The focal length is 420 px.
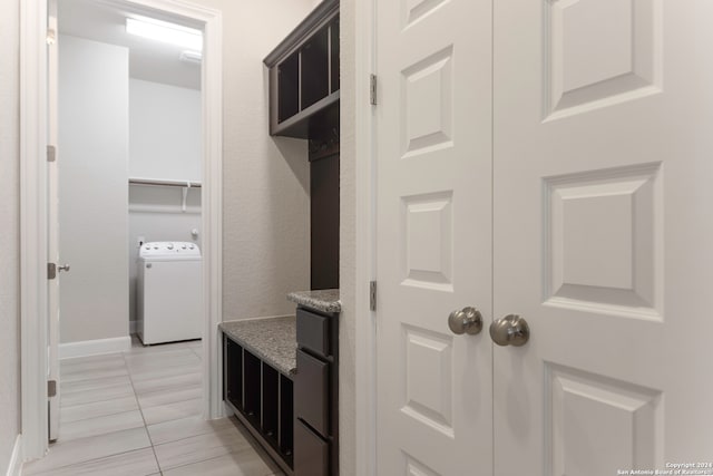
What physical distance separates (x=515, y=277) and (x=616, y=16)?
0.49 metres

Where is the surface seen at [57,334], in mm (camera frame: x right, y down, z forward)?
(-1620, 525, 2248)

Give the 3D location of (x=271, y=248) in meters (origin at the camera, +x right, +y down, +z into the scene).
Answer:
(-0.58, 0.07, 2.80)

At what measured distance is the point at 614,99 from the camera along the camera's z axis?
697 millimetres

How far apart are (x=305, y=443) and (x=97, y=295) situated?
3195 mm

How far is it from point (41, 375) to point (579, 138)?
2555 mm

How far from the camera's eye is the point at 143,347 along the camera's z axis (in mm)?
4082

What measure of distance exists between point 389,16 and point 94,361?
3.81 meters

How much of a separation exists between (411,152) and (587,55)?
1.55 ft

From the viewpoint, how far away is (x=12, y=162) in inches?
74.4

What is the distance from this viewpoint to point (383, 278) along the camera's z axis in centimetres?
122

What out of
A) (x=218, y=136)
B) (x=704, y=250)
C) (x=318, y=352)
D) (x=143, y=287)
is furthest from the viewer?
(x=143, y=287)

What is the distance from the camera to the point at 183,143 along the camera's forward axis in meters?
5.00

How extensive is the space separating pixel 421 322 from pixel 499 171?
438 mm

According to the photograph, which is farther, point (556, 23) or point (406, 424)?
point (406, 424)

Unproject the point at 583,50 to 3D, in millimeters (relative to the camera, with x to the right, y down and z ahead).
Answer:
(405, -334, 741)

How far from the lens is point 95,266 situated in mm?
3859

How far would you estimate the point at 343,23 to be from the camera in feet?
4.62

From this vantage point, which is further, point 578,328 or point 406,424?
point 406,424

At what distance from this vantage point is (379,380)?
4.07ft

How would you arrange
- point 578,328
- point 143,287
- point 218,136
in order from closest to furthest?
point 578,328 → point 218,136 → point 143,287

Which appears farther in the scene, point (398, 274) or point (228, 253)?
point (228, 253)

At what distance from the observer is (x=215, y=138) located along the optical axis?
2559 mm
